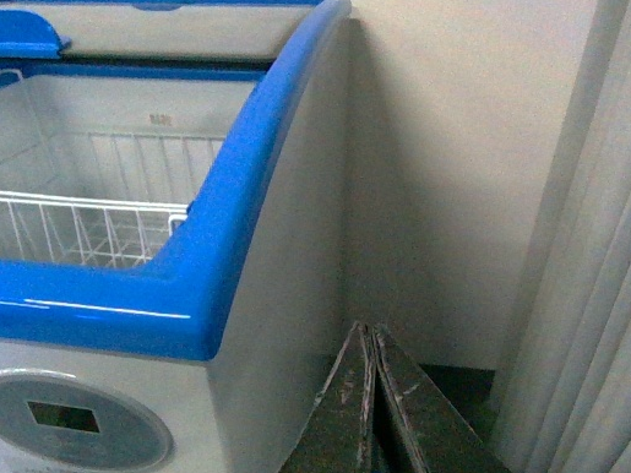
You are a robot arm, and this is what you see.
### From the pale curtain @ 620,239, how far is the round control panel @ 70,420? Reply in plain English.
The Euclidean distance from the pale curtain @ 620,239 to the round control panel @ 70,420 measures 50 centimeters.

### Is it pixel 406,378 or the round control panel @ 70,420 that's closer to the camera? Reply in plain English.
Comparing how far pixel 406,378 and the round control panel @ 70,420 are from the camera, the nearer is pixel 406,378.

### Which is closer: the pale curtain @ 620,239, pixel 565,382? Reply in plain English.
In the depth comparison of the pale curtain @ 620,239 and pixel 565,382, the closer one is the pale curtain @ 620,239.

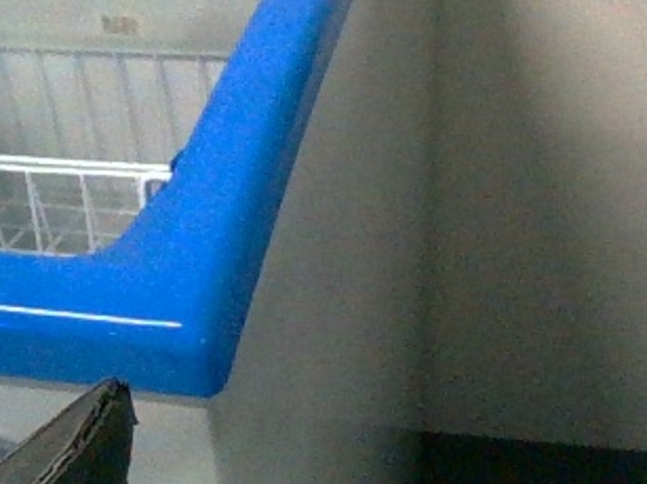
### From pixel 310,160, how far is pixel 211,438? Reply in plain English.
The Euclidean distance from pixel 310,160 to pixel 211,438 measures 12 centimeters.

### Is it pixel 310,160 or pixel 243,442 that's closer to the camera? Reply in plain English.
Comparing how far pixel 310,160 and pixel 243,442 are from the camera, the nearer is pixel 243,442.

